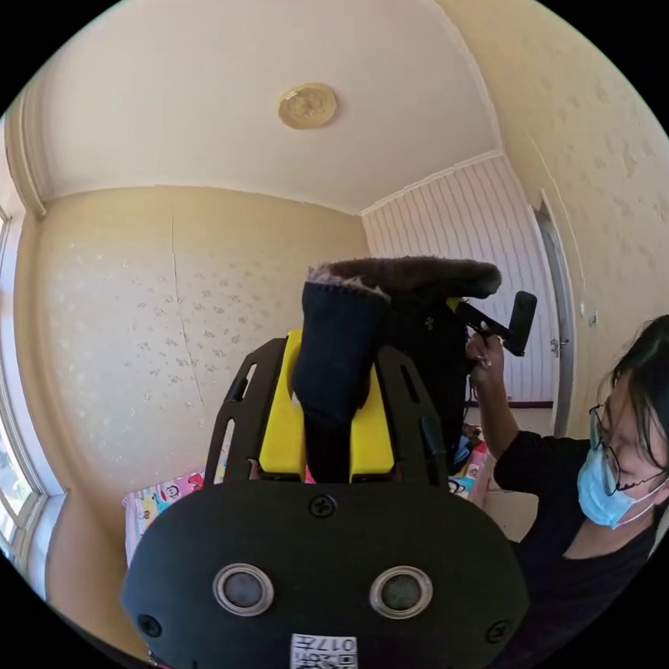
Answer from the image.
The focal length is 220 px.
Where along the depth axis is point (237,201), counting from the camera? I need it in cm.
about 170.4 centimetres

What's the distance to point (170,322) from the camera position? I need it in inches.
about 55.0 inches

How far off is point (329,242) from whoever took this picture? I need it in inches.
about 93.5 inches

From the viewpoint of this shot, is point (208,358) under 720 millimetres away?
no

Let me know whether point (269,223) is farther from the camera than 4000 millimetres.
no

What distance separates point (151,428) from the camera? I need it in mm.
about 1253 millimetres

